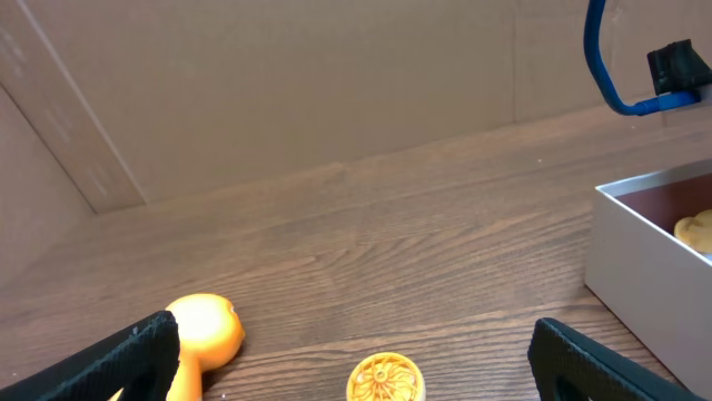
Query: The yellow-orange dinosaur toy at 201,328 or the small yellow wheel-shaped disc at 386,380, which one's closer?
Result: Should be the small yellow wheel-shaped disc.
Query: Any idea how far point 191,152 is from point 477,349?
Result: Just about 533 mm.
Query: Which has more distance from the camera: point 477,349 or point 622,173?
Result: Point 622,173, I'd say.
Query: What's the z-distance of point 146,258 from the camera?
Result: Estimated at 484 mm.
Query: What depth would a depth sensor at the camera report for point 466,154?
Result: It's roughly 534 mm from the lens.
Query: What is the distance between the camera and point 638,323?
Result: 241 mm from the camera.
